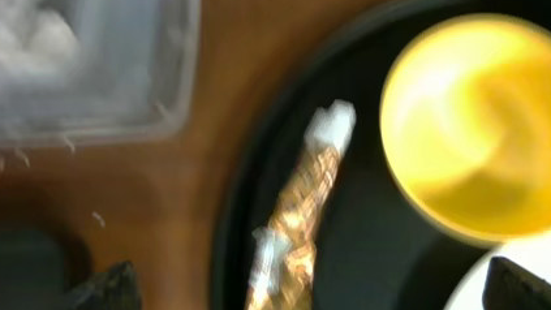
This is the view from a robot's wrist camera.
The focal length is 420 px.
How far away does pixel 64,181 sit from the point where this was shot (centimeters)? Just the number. 29.3
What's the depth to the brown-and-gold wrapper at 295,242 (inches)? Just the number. 9.3
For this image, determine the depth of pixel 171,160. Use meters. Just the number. 0.288
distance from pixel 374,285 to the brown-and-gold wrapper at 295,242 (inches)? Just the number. 2.3
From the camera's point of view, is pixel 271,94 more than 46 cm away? no
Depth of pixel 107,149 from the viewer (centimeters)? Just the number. 29.4
